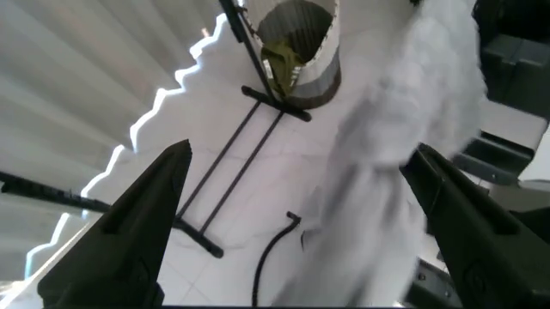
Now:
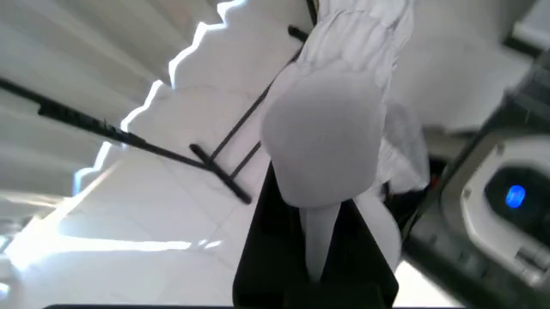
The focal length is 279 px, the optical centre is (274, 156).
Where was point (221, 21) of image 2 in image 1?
[179, 86]
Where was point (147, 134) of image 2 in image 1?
[110, 200]
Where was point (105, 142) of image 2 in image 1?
[64, 214]
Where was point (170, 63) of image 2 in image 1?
[131, 128]
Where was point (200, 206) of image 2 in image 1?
[171, 267]
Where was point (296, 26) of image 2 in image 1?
[249, 86]
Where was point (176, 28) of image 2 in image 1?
[136, 96]
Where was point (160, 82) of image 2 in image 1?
[121, 147]
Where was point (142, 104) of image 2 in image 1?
[104, 170]
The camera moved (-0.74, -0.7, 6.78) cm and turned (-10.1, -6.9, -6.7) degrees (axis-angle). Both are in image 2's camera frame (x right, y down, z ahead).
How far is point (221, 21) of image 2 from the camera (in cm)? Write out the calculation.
Same point in image 1: (179, 86)
Lens distortion: small
Without the rotation = (179, 86) rotated by (10.1, 6.9, 6.7) degrees = (222, 25)
Shift in y = 25 - 21 = 4 px, too small to triangulate
Estimated depth: about 144.3 cm
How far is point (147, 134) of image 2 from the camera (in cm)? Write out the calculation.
Same point in image 1: (110, 200)
Lens distortion: small
Without the rotation = (110, 200) rotated by (10.1, 6.9, 6.7) degrees = (152, 133)
Shift in x = 152 - 147 = 5 px, too small to triangulate
Estimated depth: about 142.8 cm
